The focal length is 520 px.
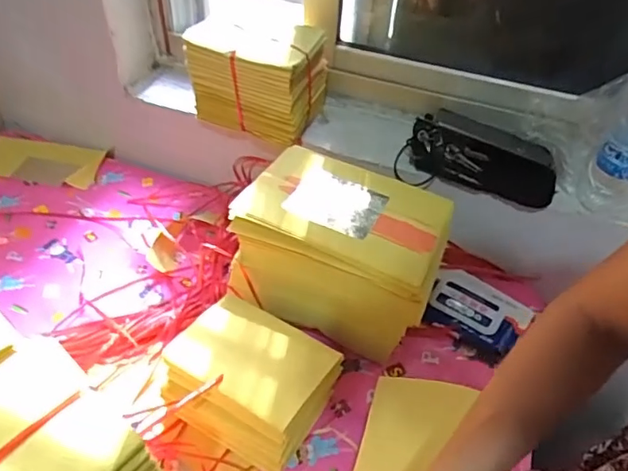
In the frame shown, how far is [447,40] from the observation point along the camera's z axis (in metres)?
1.224

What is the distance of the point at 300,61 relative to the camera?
691 mm

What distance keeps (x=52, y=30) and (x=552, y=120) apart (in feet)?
2.512

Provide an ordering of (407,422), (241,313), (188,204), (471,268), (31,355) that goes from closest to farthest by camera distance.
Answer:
1. (31,355)
2. (407,422)
3. (241,313)
4. (471,268)
5. (188,204)

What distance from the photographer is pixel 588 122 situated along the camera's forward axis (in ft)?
2.190

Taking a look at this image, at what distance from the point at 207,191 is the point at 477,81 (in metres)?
0.462

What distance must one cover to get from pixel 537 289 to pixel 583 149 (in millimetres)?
209

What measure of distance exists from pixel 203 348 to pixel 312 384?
12.2 cm

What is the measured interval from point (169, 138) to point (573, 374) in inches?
29.86

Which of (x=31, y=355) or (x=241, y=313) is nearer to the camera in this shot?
(x=31, y=355)

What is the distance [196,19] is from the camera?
1004 mm

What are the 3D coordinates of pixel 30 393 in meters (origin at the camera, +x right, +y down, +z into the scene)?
(-0.196, 0.109, 0.361)

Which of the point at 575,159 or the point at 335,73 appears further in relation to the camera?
the point at 335,73

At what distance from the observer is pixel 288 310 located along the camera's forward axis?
68.0 cm

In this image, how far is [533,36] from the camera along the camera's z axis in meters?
1.319

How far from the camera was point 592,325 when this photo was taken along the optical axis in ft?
1.183

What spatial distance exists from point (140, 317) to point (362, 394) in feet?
0.996

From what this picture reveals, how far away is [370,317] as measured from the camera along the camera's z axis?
62.6 cm

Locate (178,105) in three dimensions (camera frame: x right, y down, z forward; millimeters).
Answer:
(-219, -210, 845)

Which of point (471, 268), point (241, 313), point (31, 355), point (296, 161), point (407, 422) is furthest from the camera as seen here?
point (471, 268)

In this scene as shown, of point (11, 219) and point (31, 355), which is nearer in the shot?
point (31, 355)

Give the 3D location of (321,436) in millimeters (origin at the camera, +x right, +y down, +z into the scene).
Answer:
(9, 232, 602)

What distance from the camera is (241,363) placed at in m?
0.552
